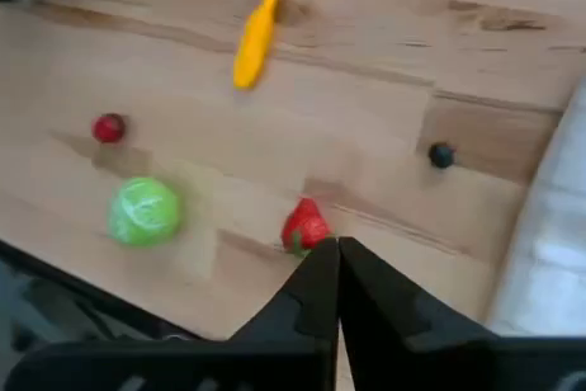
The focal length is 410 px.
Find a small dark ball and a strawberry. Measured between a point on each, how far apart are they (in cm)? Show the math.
Small dark ball: pixel (443, 154), depth ≈ 23.1 cm
Strawberry: pixel (306, 224), depth ≈ 24.9 cm
Offset in the image plane ≈ 8.7 cm
Depth offset = 24.9 − 23.1 = 1.8 cm
Total distance = √(offset in the image plane² + depth offset²) = √(8.7² + 1.8²) = 8.9 cm
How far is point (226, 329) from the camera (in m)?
0.32
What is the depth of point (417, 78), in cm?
23.7
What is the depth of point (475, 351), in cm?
3.9
